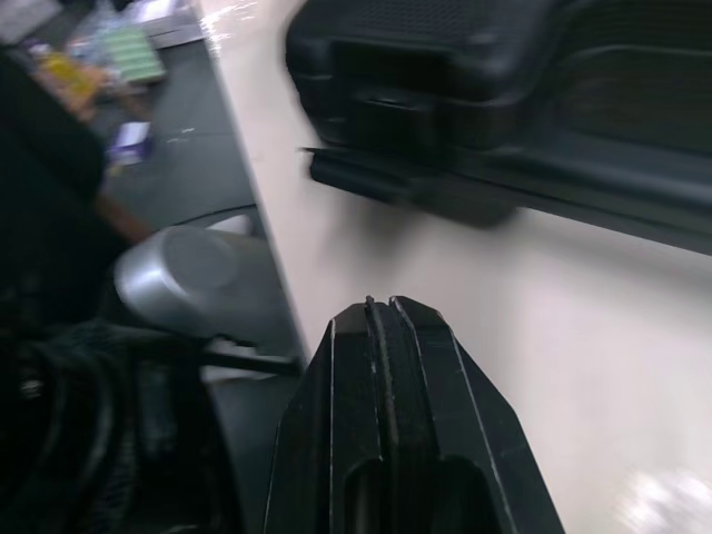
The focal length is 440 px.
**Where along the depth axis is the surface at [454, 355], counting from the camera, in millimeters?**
70 mm

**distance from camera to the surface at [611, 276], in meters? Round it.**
0.11 m

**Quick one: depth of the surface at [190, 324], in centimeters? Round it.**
33 cm

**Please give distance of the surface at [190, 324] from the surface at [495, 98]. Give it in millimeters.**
296 mm

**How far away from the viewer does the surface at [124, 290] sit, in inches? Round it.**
13 in

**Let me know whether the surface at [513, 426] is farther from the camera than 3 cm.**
Yes

